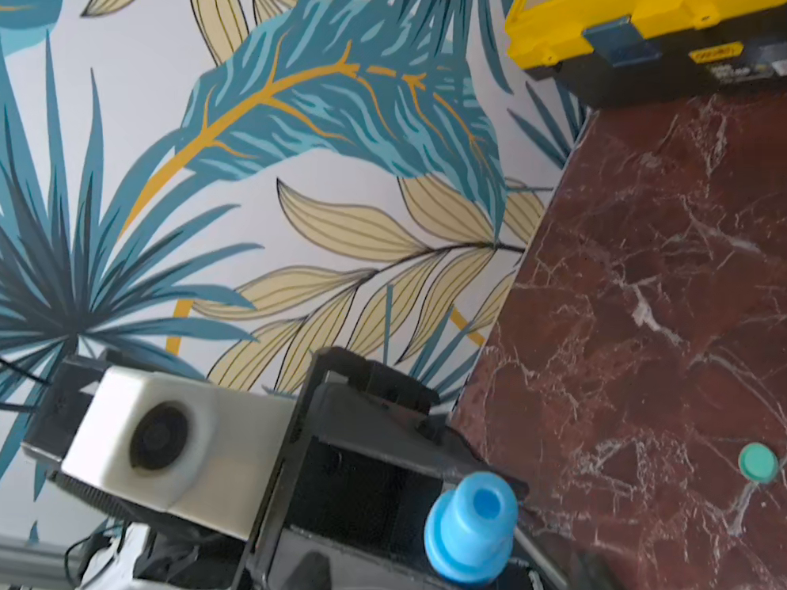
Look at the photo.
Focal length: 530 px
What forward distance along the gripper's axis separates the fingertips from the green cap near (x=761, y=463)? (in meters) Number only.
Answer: 0.250
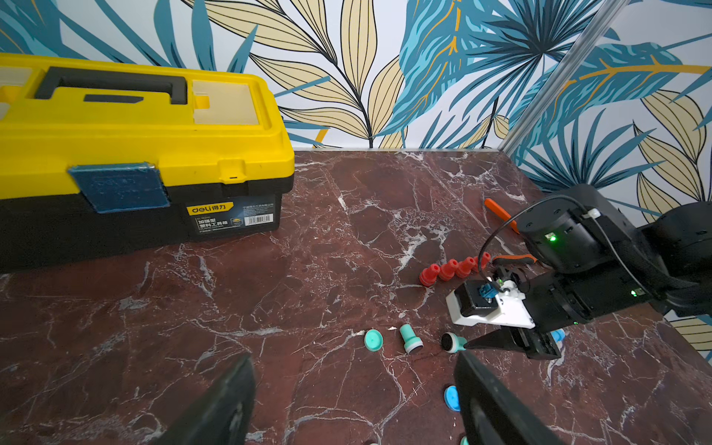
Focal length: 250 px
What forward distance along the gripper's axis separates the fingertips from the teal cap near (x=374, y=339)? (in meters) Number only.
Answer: 0.187
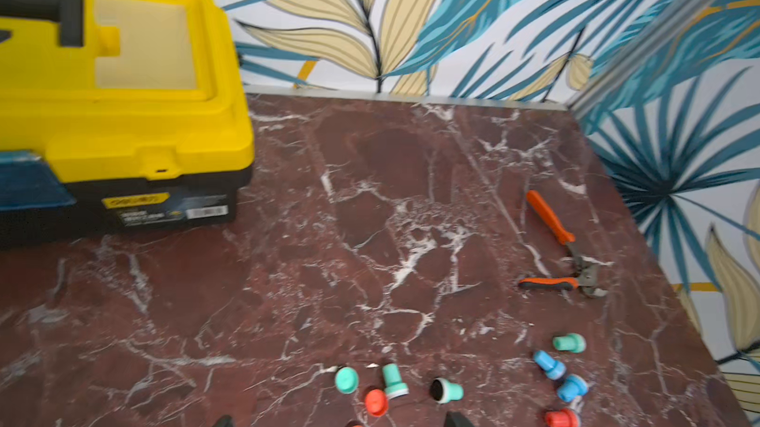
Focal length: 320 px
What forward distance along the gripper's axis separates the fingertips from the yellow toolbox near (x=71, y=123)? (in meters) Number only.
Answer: 0.167
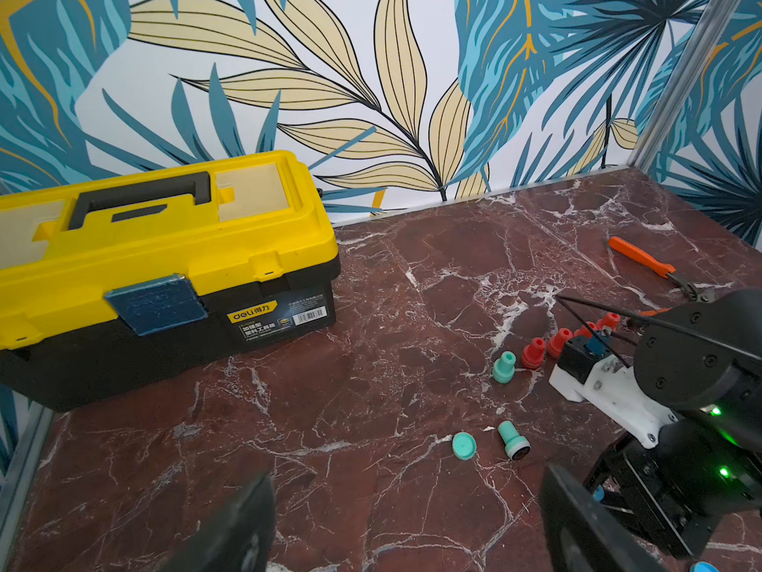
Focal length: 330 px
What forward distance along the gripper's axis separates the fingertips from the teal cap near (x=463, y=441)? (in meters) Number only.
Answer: 0.202
